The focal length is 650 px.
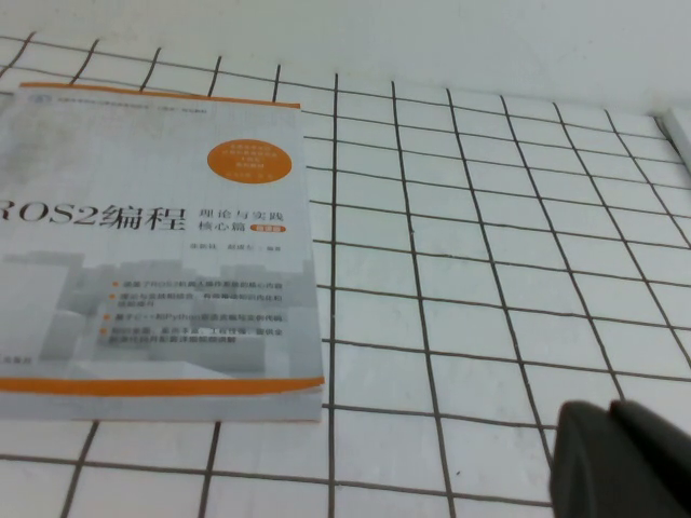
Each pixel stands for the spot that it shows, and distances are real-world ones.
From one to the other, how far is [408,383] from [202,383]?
0.101m

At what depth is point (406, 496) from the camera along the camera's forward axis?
27.7 cm

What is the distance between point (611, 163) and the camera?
1.715 feet

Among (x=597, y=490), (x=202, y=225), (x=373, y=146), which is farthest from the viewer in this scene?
(x=373, y=146)

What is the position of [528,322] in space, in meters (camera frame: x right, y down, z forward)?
(0.104, 0.028, 0.371)

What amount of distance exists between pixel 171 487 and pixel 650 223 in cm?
37.2

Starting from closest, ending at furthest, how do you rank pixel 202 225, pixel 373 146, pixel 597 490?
pixel 597 490
pixel 202 225
pixel 373 146

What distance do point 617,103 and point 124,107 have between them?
0.417 meters

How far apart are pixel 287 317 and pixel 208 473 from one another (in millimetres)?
84

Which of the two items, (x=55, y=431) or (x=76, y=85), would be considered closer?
(x=55, y=431)

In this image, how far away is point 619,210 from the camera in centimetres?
47.4

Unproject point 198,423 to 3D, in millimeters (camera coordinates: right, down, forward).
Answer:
(-63, 65, 285)

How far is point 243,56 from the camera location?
21.69 inches

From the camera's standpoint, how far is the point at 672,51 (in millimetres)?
554

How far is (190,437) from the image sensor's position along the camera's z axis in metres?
0.280

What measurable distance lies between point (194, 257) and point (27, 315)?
0.272ft

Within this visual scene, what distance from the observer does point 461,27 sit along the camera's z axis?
0.537 metres

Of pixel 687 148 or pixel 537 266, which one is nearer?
pixel 537 266

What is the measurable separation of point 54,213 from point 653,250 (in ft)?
1.227

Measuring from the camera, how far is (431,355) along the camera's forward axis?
33.9cm

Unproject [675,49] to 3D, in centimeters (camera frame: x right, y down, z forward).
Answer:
(27.8, -18.8, 55.2)

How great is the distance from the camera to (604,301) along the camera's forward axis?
39.5cm

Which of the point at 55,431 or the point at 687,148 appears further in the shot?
the point at 687,148
